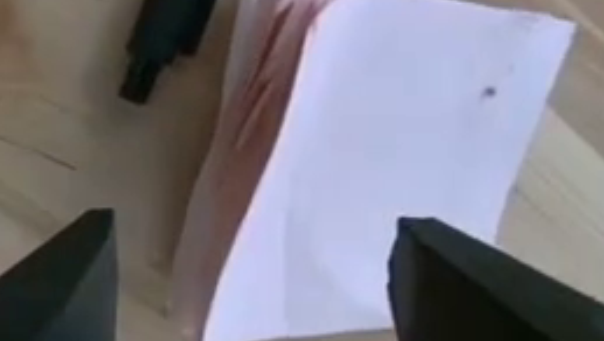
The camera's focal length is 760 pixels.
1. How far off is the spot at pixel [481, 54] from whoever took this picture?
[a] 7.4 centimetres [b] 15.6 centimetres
b
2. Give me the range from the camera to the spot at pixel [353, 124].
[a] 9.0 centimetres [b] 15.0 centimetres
b
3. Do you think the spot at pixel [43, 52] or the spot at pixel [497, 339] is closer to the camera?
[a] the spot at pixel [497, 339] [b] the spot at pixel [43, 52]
a
